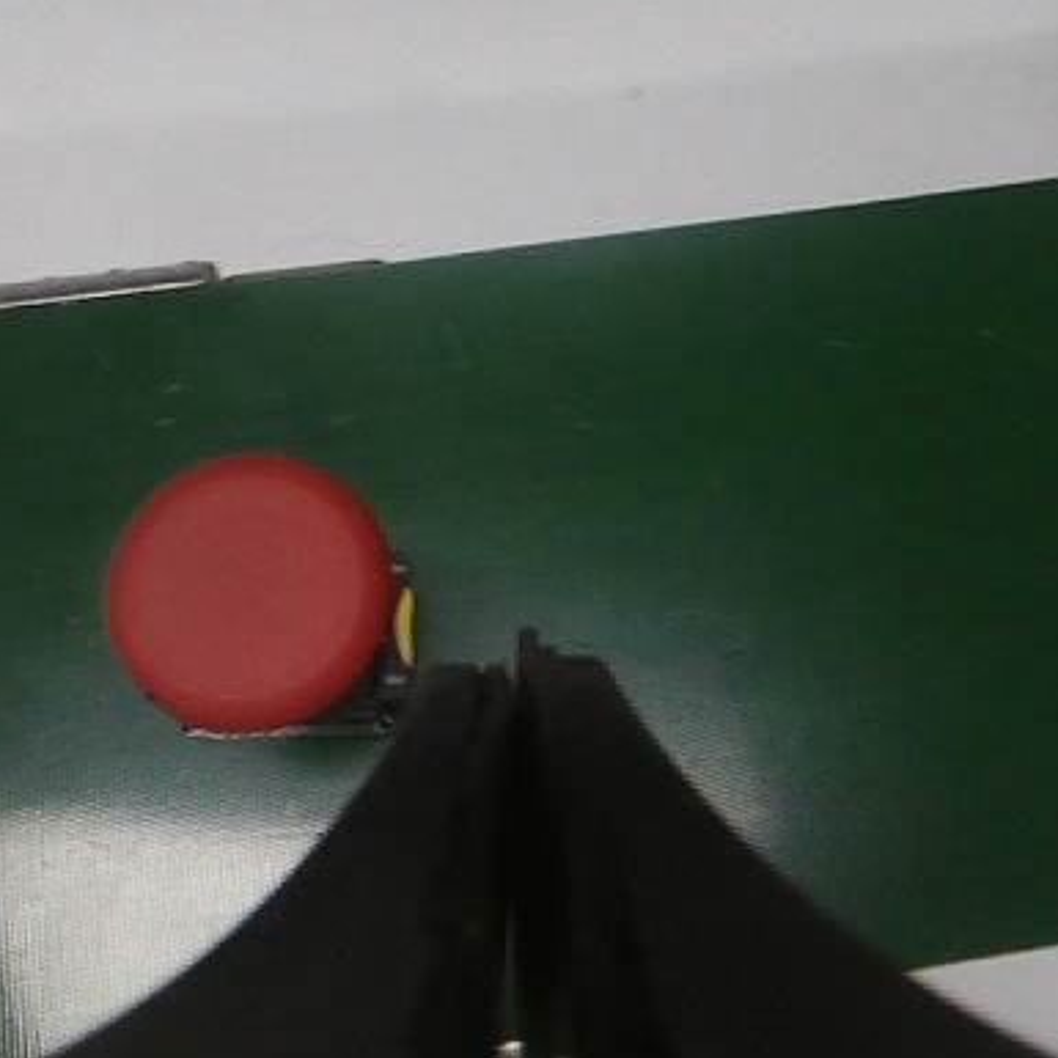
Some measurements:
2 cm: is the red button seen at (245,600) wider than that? yes
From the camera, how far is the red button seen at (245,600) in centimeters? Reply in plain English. The picture puts the red button seen at (245,600) at a depth of 18 cm.
